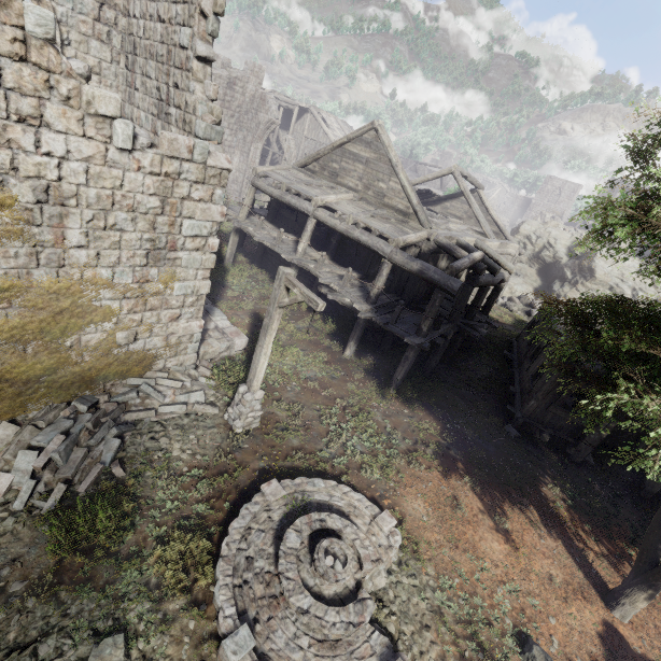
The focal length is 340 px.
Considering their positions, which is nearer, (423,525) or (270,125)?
(423,525)

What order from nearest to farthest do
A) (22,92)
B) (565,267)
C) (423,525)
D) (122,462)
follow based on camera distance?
(22,92) < (122,462) < (423,525) < (565,267)

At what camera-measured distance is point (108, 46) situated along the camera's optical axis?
9.57 meters

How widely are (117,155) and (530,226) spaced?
3618 centimetres

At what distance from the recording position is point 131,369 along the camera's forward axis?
9278 mm

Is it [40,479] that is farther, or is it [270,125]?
[270,125]

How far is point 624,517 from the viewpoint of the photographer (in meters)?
11.1

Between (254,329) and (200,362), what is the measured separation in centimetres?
346

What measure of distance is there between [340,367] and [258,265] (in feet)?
31.5

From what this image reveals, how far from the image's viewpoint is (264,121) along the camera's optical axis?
98.0ft

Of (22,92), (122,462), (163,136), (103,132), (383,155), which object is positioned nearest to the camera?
(22,92)

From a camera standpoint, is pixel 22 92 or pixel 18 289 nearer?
pixel 22 92

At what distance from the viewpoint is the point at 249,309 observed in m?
15.8

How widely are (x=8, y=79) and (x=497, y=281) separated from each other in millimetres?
16225

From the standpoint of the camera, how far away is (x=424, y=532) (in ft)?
28.1

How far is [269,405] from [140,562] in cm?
516

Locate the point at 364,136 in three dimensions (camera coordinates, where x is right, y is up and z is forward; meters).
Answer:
(1.53, 8.81, 15.47)

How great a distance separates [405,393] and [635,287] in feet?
80.2

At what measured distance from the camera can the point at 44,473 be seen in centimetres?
709

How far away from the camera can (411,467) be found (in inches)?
406

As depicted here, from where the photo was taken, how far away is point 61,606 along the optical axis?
559 centimetres

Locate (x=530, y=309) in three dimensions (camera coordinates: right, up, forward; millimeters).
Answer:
(15076, 1622, 26093)

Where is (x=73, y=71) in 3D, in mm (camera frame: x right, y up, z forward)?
(-4111, 4152, 5432)
